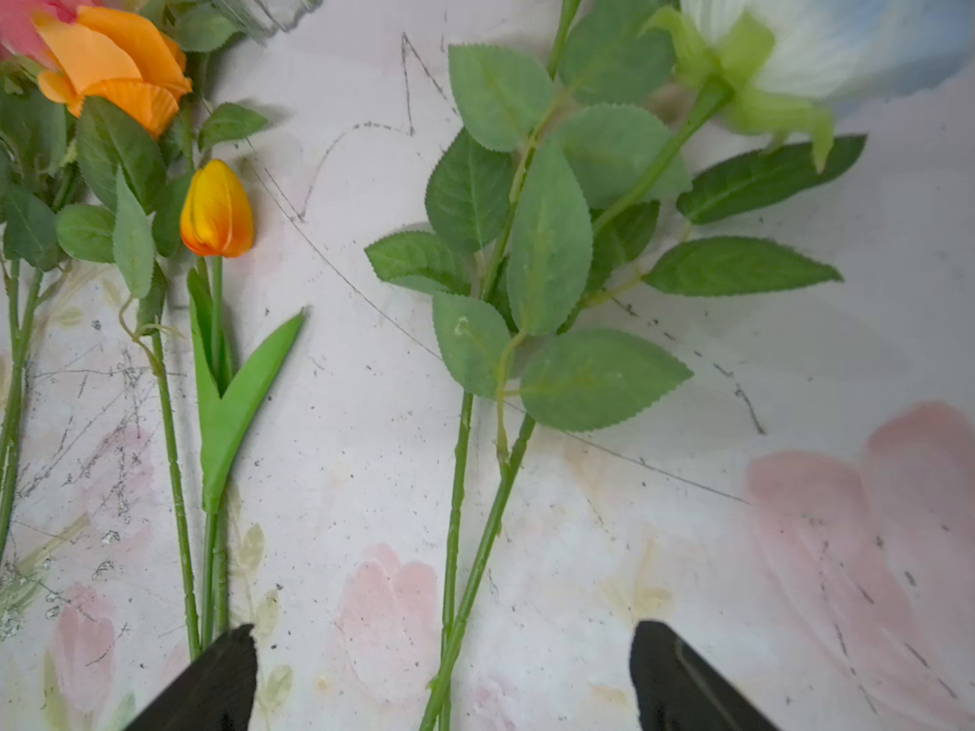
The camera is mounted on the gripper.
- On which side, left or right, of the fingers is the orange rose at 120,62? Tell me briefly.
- From what I can see, left.
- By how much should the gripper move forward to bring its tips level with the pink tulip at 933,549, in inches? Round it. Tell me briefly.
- 2 inches along the approach axis.
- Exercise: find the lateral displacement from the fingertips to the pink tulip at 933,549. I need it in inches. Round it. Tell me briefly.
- Probably 6 inches to the right.
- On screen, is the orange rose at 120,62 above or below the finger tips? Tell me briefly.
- In the photo, the orange rose at 120,62 is above the finger tips.
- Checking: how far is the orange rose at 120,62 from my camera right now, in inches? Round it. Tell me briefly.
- Around 9 inches.
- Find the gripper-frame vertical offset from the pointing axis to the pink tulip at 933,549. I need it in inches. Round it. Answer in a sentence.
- You'd move 1 inch down.
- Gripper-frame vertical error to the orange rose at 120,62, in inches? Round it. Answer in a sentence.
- Shift 5 inches up.
